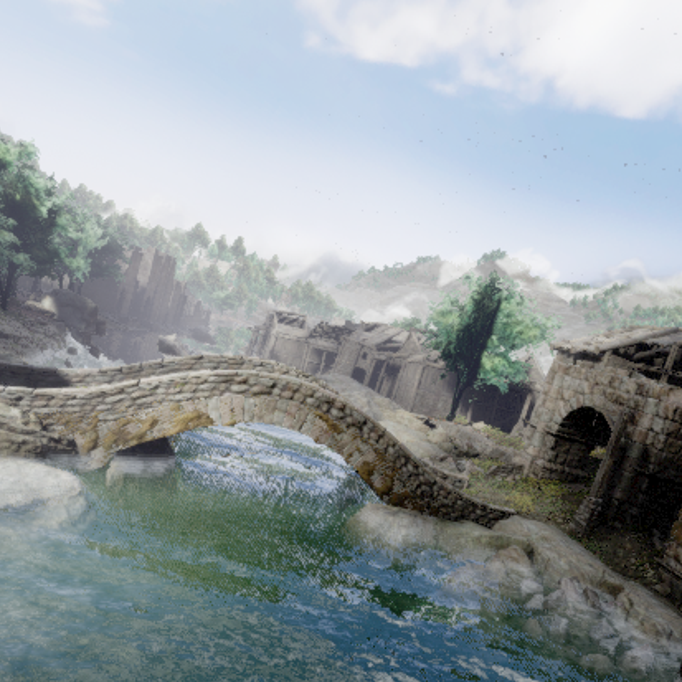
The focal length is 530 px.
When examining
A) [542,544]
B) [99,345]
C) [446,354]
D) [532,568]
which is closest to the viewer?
[532,568]

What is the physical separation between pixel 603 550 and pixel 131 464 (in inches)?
662

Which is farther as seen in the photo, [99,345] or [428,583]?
[99,345]

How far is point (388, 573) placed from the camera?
1582 cm

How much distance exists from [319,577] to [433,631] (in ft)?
11.7

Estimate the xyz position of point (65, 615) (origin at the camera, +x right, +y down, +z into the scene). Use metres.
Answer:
(-5.44, 5.46, 10.22)

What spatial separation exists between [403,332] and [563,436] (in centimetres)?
4146

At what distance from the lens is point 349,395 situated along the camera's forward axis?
126 feet

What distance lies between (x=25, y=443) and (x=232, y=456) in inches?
447

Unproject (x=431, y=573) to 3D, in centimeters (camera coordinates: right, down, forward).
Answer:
(294, 752, 1628)

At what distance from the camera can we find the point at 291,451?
2815cm

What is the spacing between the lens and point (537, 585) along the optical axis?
50.1ft

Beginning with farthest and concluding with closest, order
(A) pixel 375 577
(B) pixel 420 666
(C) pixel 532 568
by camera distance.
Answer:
1. (C) pixel 532 568
2. (A) pixel 375 577
3. (B) pixel 420 666

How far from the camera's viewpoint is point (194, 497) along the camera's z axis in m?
18.3

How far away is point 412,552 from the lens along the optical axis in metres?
16.8

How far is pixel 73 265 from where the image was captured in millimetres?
42272

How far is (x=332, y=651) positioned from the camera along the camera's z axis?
452 inches

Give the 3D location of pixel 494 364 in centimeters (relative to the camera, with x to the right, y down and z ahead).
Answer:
(1280, 211, 4334)

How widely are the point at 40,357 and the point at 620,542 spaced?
1212 inches

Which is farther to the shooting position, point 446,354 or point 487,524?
point 446,354

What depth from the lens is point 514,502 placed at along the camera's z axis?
896 inches

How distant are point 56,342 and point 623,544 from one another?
122 ft

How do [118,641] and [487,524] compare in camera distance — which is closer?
[118,641]
